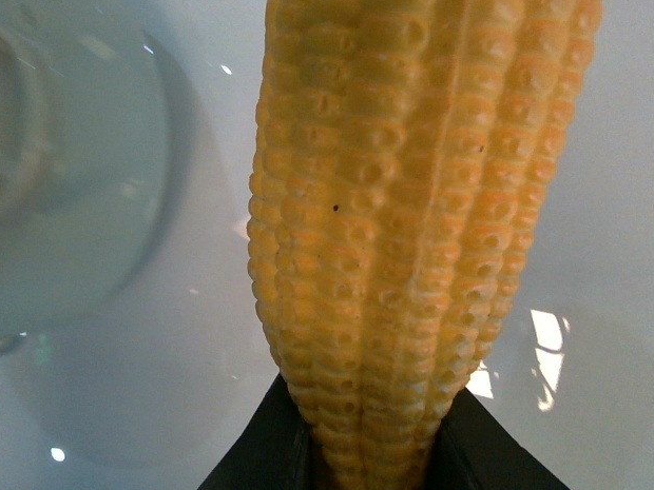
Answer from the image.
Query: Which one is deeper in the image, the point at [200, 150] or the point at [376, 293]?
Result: I think the point at [200, 150].
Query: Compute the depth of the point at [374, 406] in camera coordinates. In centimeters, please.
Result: Depth: 6.6 centimetres.
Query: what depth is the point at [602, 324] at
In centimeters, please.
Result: Roughly 19.8 centimetres from the viewpoint.
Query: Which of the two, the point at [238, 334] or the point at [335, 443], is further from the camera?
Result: It would be the point at [238, 334].
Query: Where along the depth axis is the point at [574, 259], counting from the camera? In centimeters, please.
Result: That's 20.1 centimetres.
